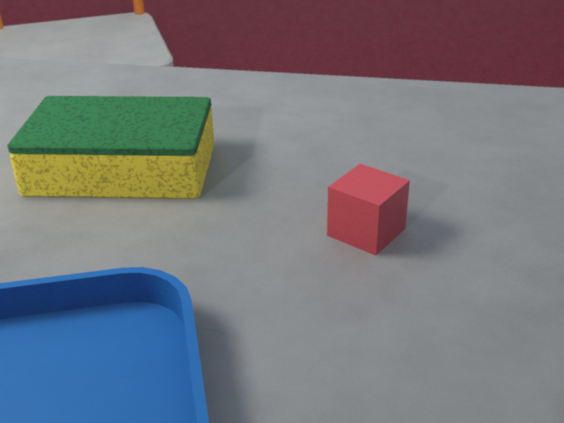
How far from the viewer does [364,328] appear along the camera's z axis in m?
0.350

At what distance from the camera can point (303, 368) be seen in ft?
1.078

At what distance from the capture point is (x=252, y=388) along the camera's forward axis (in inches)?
12.56

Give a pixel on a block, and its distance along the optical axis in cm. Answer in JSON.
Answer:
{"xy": [367, 208], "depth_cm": 38.8}

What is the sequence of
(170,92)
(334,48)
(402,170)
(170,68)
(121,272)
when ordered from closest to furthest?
(121,272) → (402,170) → (170,92) → (170,68) → (334,48)

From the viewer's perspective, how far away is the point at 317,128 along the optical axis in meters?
0.531

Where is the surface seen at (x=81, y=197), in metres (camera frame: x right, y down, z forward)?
(-0.125, -0.009, 0.454)

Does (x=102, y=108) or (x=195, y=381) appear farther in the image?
(x=102, y=108)

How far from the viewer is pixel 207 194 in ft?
1.498

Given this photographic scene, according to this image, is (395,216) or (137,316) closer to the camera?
(137,316)

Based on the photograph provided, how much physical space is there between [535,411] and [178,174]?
24.1cm

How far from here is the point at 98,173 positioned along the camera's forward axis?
1.453 ft

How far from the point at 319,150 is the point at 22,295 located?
0.754 feet

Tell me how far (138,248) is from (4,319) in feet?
0.272

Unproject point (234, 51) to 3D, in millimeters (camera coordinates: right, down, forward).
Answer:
(-201, -674, 3071)

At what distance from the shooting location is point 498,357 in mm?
332

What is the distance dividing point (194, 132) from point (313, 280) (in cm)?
12.8

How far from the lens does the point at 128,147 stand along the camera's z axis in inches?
17.03
